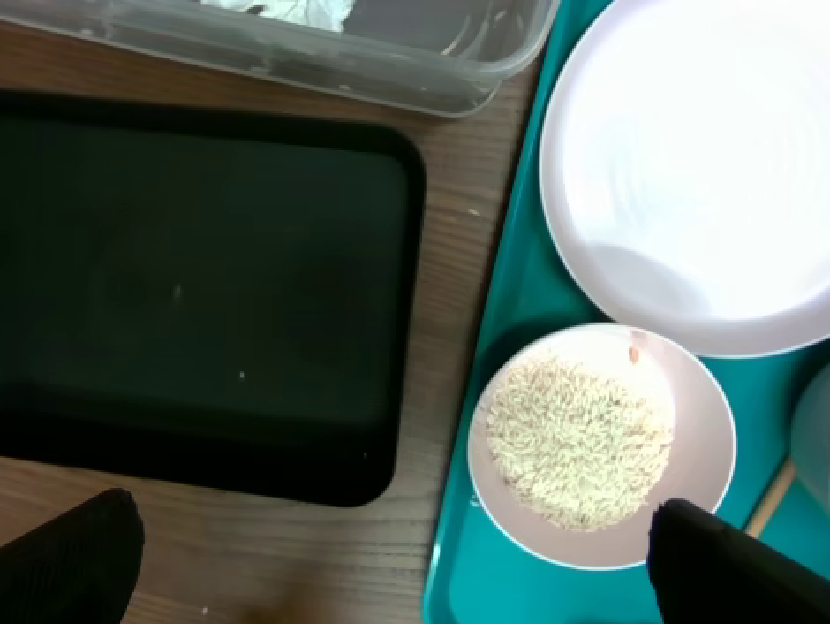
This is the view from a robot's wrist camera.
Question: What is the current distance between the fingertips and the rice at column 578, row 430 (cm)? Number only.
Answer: 22.1

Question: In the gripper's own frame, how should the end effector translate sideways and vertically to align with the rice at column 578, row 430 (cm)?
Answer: 9.3 right and 10.8 down

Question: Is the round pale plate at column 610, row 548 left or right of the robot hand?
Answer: right

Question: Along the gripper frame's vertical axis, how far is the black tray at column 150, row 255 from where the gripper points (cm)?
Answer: 3.4 down

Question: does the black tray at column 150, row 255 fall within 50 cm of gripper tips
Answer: Yes.

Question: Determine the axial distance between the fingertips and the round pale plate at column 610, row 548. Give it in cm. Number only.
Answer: 13.1

